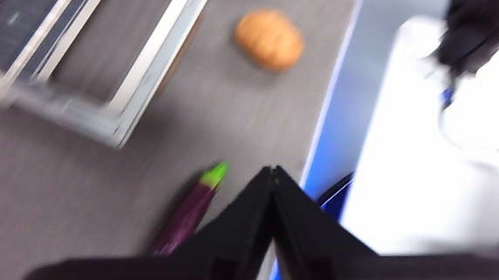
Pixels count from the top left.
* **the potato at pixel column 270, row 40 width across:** 91 mm
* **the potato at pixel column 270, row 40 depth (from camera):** 485 mm
